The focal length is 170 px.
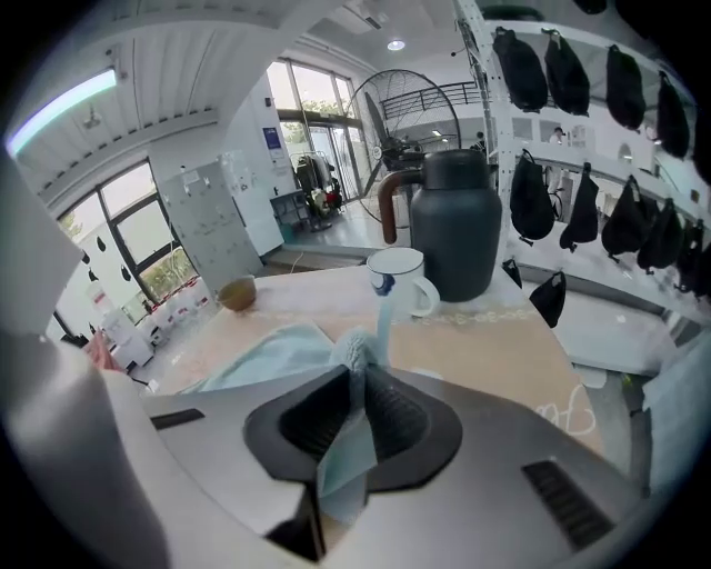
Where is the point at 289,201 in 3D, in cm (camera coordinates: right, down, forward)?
(-137.9, -156.4, 293.2)

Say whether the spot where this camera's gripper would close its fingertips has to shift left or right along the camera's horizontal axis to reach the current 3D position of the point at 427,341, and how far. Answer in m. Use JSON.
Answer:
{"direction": "right", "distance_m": 0.100}

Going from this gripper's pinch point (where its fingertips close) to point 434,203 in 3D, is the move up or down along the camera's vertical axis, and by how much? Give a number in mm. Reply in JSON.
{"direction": "up", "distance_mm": 159}

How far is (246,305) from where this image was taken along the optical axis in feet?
1.23

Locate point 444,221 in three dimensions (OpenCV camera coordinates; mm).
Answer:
(112, -80, 200)

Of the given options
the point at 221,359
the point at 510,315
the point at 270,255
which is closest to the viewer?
the point at 510,315

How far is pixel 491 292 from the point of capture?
0.827 feet

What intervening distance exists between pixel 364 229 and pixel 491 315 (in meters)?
2.22

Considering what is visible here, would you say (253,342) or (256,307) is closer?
(253,342)

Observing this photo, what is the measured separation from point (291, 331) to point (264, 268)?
2.53 meters

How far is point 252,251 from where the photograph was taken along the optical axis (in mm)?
2319

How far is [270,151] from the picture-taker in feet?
8.05

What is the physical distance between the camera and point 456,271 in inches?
8.84

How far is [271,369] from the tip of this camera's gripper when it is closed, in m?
0.15

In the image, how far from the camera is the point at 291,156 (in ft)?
9.75

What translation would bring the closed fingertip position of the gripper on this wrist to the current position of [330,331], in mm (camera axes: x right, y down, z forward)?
(-42, 30, 161)

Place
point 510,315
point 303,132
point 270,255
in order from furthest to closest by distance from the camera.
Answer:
point 303,132 > point 270,255 > point 510,315

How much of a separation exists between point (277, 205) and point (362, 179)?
3195mm

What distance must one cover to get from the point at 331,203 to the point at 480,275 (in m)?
3.93

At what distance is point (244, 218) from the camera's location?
7.029ft

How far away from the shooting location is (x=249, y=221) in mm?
2202

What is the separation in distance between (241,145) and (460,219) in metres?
3.49

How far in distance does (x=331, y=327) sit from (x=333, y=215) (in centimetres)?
378.1

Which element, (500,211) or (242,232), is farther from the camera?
(242,232)

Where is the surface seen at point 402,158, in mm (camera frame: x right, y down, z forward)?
(64, -185, 212)

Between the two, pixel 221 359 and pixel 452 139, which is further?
pixel 452 139

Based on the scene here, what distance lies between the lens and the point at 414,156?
0.20 metres
